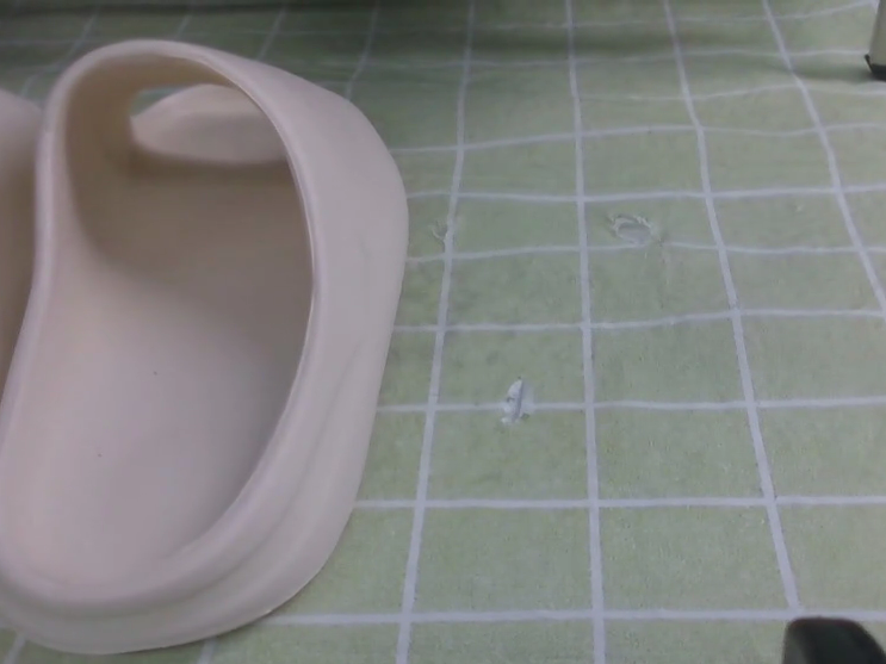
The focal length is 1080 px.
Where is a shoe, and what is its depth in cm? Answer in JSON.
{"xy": [174, 475], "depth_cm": 31.9}
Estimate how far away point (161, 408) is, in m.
0.34
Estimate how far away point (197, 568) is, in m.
0.26
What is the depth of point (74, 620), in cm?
27.3
